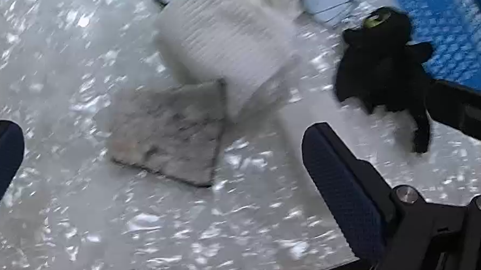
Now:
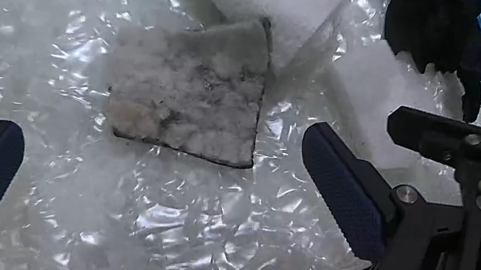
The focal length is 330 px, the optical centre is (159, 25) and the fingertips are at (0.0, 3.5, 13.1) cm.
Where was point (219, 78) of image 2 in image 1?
[188, 123]
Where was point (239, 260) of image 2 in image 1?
[203, 258]
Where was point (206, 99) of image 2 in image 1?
[178, 137]
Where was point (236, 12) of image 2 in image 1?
[203, 75]
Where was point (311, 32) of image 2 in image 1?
[255, 89]
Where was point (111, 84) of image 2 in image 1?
[112, 127]
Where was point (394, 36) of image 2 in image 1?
[344, 85]
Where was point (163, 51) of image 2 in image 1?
[148, 104]
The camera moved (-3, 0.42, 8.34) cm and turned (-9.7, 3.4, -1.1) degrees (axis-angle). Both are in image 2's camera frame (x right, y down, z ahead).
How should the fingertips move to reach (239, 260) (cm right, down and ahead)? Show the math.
Same point in image 1: (203, 258)
Lens distortion: large, but it mostly cancels out here
Without the rotation = (203, 258) rotated by (9.7, -3.4, 1.1) degrees = (176, 182)
Disparity in y = 182 - 260 = -78 px
Pixels from centre = 182 - 25 = 157 px
Depth = (focal length * move down - pixels from centre * move ahead) / disparity = (330 * 0.42 - 157 * 8.34) / (-78) = (138.6 - 1309.38) / (-78) = -1170.78 / (-78) = 15.0 cm
Right of the camera: about 4.6 cm
Down from the camera: about 13.6 cm
Offset = (right, down, depth) - fingertips = (4.6, 13.6, 15.0) - (0.0, 3.5, 13.1) = (4.6, 10.1, 1.9) cm
Between the fingers? no
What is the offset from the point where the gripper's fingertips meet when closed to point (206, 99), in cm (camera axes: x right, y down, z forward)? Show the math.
Same point in image 1: (178, 137)
Lens distortion: small
Without the rotation = (178, 137) rotated by (9.7, -3.4, 1.1) degrees = (156, 78)
Disparity in x = 156 - 206 = -50 px
Pixels from centre = 156 - 159 = -3 px
Depth = (focal length * move right - pixels from centre * move ahead) / disparity = (330 * (-3) - (-3) * 8.34) / (-50) = (-990 - (-25.02)) / (-50) = -964.98 / (-50) = 19.3 cm
Right of the camera = (x - centre x) * depth / focal length = (206 - 159) * 19.3 / 330 = 2.7 cm
Down from the camera = (y - centre y) * depth / focal length = (99 - 25) * 19.3 / 330 = 4.3 cm
Offset = (right, down, depth) - fingertips = (2.7, 4.3, 19.3) - (0.0, 3.5, 13.1) = (2.7, 0.8, 6.2) cm
Between the fingers? no
